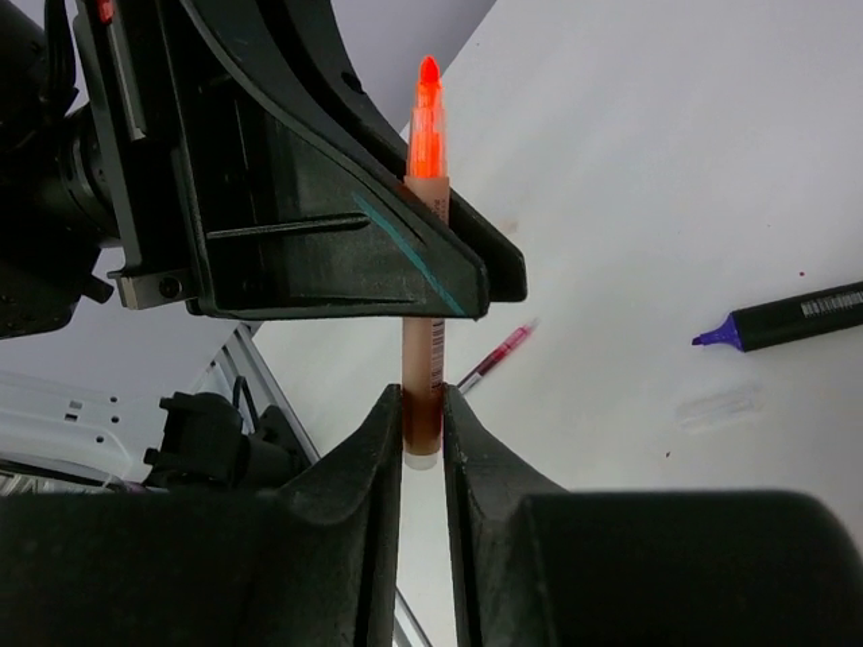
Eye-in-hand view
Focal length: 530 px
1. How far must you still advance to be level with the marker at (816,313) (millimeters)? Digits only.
112
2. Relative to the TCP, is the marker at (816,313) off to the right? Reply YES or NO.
YES.
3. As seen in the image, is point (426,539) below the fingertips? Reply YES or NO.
YES.
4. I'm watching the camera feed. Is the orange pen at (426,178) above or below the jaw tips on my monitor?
Above.
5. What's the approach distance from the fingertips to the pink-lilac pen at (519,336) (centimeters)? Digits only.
19.5
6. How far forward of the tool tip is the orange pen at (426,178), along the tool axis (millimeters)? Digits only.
22
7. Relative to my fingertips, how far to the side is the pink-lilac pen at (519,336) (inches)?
3.1 to the right
